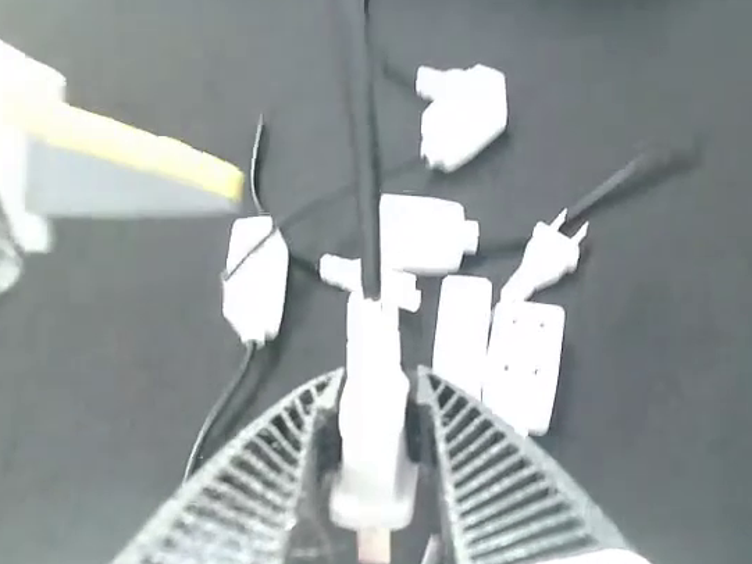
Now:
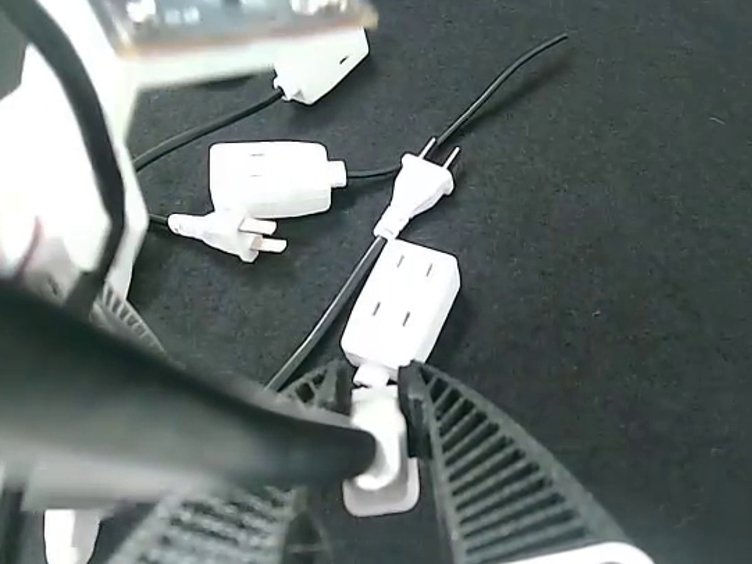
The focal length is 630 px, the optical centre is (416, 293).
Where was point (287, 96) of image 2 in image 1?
[430, 164]
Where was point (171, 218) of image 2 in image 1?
[323, 258]
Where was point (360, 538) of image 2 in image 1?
out of view
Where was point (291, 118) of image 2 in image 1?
[432, 178]
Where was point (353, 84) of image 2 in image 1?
[492, 152]
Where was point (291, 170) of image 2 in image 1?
[434, 228]
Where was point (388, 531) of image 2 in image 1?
out of view
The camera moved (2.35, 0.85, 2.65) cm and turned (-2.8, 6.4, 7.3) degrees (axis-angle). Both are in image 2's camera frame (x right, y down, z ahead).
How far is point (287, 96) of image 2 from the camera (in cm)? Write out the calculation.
Match in image 1: (430, 164)
Lens distortion: small
With the camera's turn undone = (430, 164) rotated by (2.8, -6.4, -7.3) degrees = (341, 135)
Parallax in x = 341 - 287 = 54 px
Pixels from centre = 341 - 416 = -75 px
Depth = (focal length · move right - pixels from centre · move ahead) / parallax = (630 · 2.35 - (-75) · 2.65) / 54 = (1480.5 - (-198.75)) / 54 = 1679.25 / 54 = 31.1 cm
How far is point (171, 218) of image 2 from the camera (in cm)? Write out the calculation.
Match in image 1: (323, 258)
Lens distortion: small
With the camera's turn undone = (323, 258) rotated by (2.8, -6.4, -7.3) degrees = (243, 243)
Parallax in x = 243 - 171 = 72 px
Pixels from centre = 243 - 416 = -173 px
Depth = (focal length · move right - pixels from centre · move ahead) / parallax = (630 · 2.35 - (-173) · 2.65) / 72 = (1480.5 - (-458.45)) / 72 = 1938.95 / 72 = 26.9 cm
